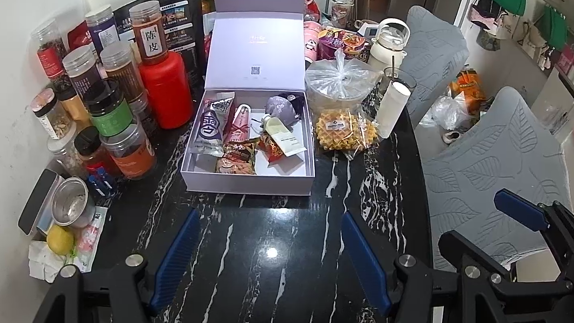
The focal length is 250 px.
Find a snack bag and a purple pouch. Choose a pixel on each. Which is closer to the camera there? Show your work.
Snack bag: pixel (236, 157), depth: about 43.1 cm
Purple pouch: pixel (279, 111), depth: about 48.3 cm
Compare the depths: 43.1 < 48.3
Answer: snack bag
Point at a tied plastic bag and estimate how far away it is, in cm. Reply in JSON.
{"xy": [340, 81], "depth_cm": 48.2}
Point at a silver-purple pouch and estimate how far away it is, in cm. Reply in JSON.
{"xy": [211, 127], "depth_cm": 41.5}
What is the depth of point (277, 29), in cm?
54.4
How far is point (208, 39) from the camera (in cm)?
65.1
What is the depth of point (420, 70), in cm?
68.5
